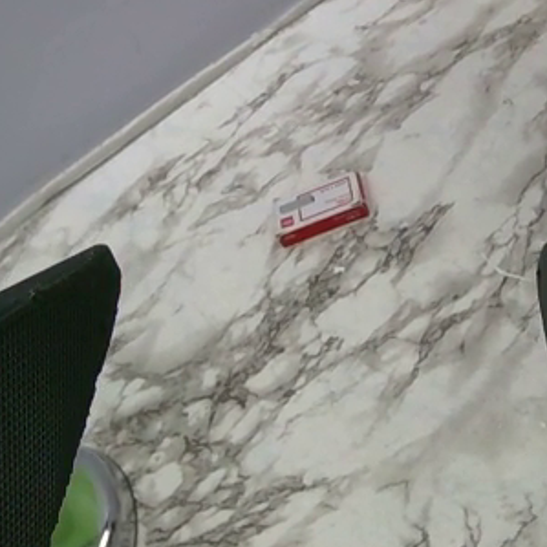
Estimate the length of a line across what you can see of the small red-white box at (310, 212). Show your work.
Physical size ≈ 6.9 cm
Edge pixels: (277, 225), (364, 192)
Apparent size = √((364 − 277)² + (225 − 192)²) = 93 px
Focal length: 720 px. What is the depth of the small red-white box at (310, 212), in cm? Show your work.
Distance = focal length × physical size / apparent size = 720 × 6.9 / 93 = 53.4 cm
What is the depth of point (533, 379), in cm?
39.5
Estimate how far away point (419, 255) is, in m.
0.48
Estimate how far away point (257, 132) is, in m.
0.64
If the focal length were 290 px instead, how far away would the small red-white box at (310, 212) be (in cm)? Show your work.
Distance = focal length × physical size / apparent size = 290 × 6.9 / 93 = 21.5 cm
